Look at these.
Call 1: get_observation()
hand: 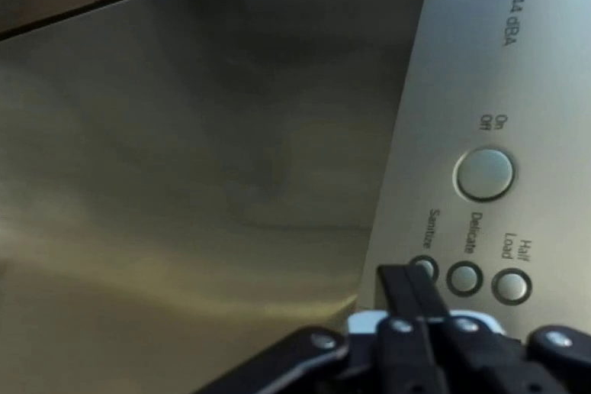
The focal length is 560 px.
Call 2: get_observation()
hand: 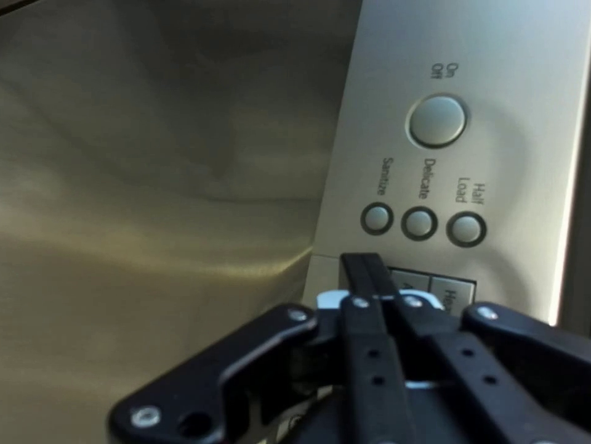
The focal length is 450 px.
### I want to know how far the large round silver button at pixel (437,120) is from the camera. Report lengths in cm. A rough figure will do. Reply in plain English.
Depth: 18 cm.

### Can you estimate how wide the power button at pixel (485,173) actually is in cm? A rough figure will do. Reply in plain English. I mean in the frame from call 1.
Something like 2 cm.

